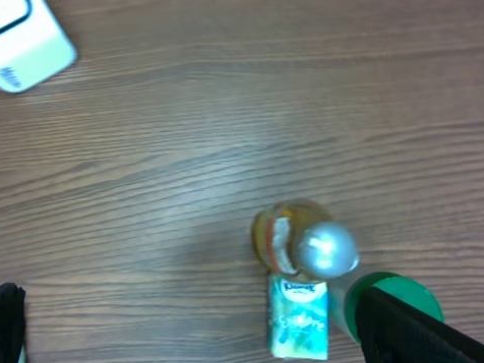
the teal packet at (297, 299) left-right offset from the fingertips = 9 centimeters to the right
the teal packet at (297, 299) offset from the jaw tips along pointing direction = 16 centimeters
